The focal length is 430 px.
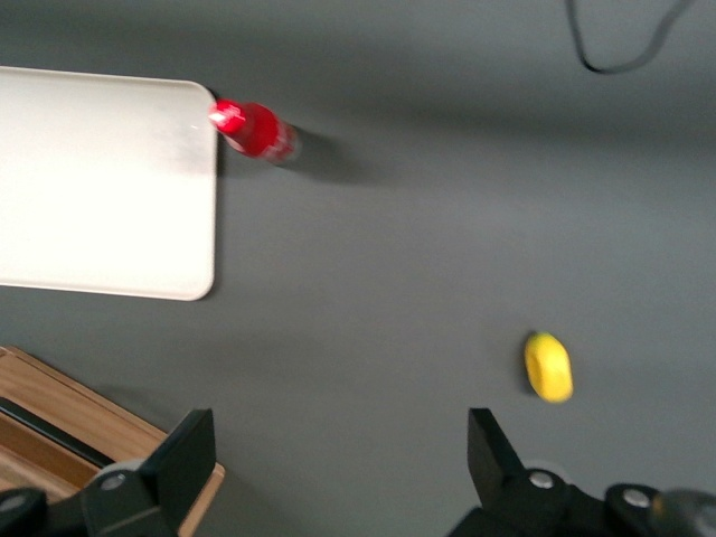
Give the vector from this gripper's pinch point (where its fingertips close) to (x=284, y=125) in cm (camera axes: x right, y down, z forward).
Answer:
(-7.3, -20.3, 29.6)

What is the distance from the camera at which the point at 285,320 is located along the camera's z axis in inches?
22.01

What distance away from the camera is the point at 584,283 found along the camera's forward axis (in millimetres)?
548

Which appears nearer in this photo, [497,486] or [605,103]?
[497,486]

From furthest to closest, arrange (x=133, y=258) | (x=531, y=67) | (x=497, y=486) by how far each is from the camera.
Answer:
(x=133, y=258) → (x=531, y=67) → (x=497, y=486)

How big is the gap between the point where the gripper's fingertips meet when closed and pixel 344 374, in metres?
0.42

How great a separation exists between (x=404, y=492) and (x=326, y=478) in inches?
4.36

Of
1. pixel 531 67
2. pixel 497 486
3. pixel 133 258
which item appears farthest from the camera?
pixel 133 258

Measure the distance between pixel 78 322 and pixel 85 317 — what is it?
1.2 cm

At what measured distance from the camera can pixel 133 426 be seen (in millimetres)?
558

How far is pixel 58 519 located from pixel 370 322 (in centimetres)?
47.1

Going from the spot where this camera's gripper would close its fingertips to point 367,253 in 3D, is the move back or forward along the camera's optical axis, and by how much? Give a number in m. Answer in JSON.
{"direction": "forward", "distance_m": 0.389}

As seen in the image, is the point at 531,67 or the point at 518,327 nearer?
the point at 531,67

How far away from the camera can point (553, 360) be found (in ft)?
1.69

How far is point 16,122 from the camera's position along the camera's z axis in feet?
1.72

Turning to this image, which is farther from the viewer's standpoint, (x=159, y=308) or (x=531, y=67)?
(x=159, y=308)

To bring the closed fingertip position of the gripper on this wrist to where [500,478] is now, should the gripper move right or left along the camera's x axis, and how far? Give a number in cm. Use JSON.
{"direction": "right", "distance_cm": 4.2}

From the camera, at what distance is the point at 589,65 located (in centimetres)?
50.7

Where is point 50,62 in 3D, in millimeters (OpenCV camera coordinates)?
(-375, -249, 512)

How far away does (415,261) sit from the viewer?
0.55 metres

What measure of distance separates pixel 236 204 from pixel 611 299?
492mm

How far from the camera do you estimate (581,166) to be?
1.724 feet

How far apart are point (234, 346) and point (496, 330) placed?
34.2 cm

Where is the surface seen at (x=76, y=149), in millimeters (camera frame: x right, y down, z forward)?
(-355, -148, 528)

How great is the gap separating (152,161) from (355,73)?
0.27 m

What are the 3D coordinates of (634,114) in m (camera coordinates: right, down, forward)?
(0.328, -0.187, 0.516)

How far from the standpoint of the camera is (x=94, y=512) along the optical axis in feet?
0.29
